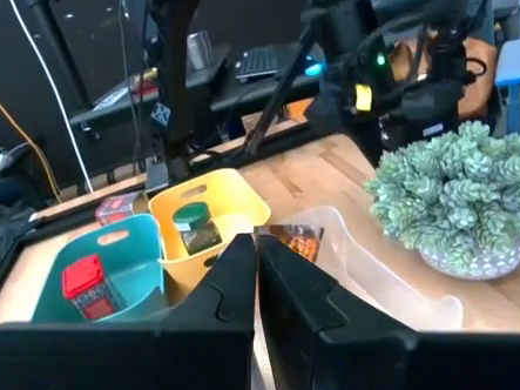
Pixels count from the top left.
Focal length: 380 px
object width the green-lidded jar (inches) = 1.6
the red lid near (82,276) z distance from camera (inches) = 17.5
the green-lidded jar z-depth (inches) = 17.1
